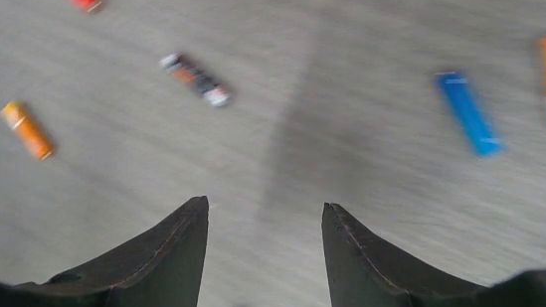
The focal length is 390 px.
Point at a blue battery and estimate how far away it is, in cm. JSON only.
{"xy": [454, 84], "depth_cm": 18.1}
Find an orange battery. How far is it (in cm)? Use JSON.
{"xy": [14, 112], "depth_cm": 26.1}
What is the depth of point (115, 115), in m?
0.243
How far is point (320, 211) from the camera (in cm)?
21.4
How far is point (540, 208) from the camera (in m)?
0.183
